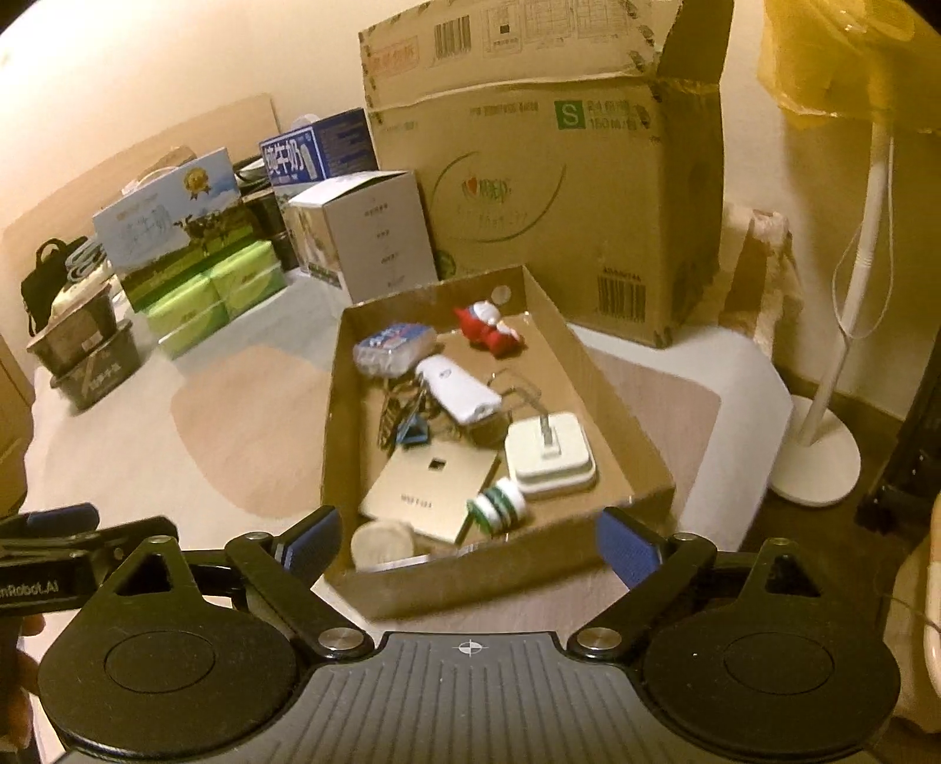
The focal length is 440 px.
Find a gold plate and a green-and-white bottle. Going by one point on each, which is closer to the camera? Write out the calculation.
Gold plate: at (427, 485), depth ~ 33.5 cm
Green-and-white bottle: at (497, 508), depth ~ 28.7 cm
Depths: 28.7 < 33.5
Answer: green-and-white bottle
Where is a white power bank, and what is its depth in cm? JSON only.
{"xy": [459, 387], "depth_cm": 37.2}
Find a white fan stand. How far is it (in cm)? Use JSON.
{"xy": [818, 458], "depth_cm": 74.8}
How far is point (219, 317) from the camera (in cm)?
66.3
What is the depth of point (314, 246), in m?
0.505
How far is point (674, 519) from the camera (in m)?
0.282
